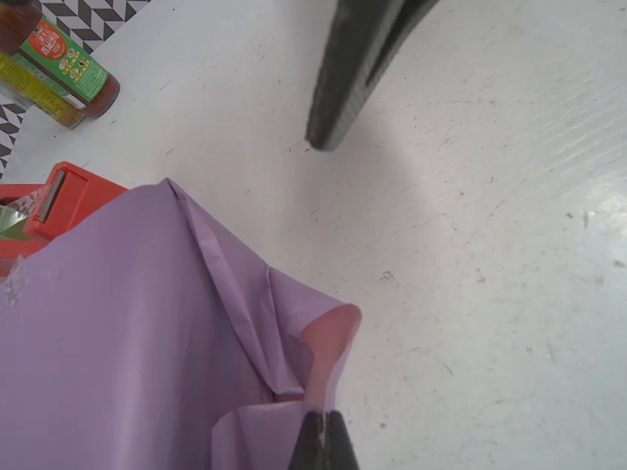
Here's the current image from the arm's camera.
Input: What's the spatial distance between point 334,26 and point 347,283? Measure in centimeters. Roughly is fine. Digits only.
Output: 11
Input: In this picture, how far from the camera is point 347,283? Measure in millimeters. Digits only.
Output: 156
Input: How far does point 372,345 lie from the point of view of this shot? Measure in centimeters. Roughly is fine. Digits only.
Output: 14
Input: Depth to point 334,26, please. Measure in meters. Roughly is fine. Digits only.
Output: 0.06
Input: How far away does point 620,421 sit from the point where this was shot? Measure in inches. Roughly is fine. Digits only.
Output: 4
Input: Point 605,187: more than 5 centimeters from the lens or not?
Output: yes
